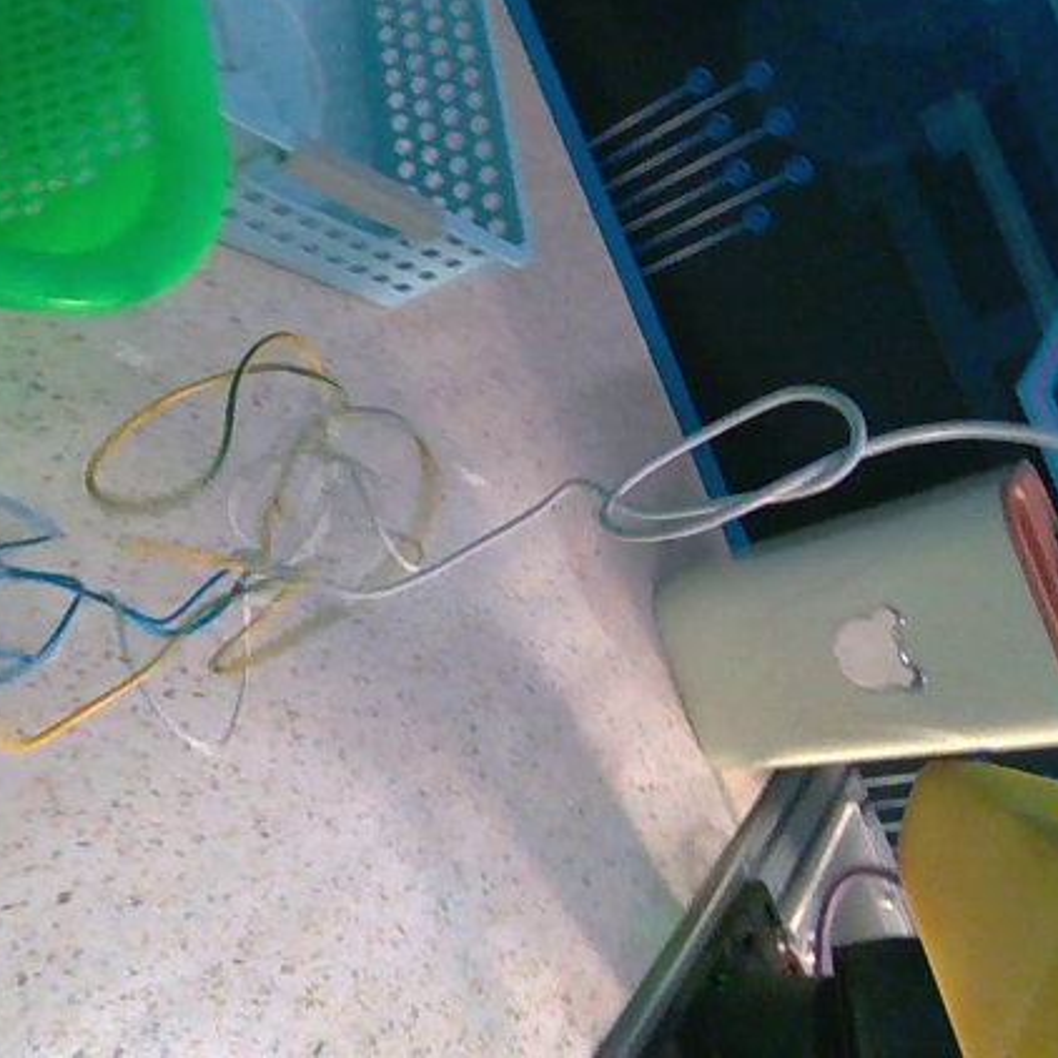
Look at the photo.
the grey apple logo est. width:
0.033 metres.
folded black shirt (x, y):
Not in this picture.
